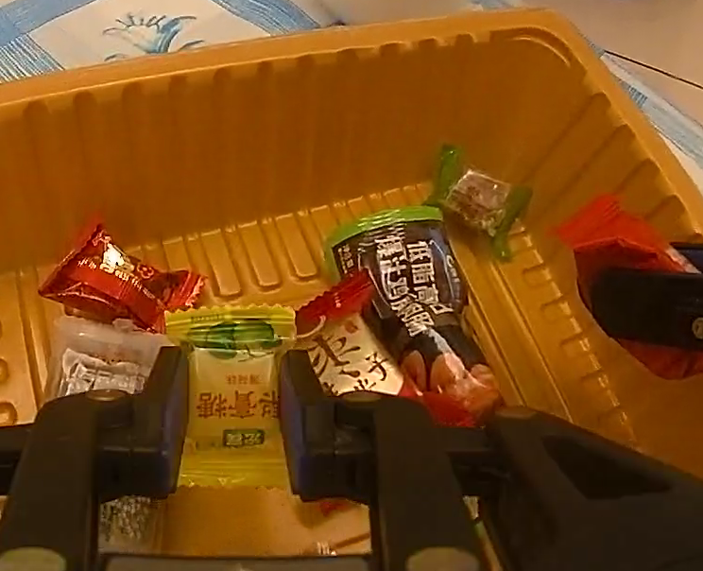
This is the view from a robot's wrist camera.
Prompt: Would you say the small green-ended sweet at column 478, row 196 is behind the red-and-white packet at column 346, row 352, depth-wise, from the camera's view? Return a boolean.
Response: True

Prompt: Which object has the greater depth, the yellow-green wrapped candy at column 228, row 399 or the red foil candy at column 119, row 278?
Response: The red foil candy

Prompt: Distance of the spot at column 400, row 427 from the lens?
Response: 9.7 cm

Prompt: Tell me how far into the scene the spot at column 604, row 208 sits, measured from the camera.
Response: 19.2 cm

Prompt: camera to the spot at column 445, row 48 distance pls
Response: 24.5 cm

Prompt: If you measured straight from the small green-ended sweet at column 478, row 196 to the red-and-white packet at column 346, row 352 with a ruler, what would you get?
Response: 9.4 cm

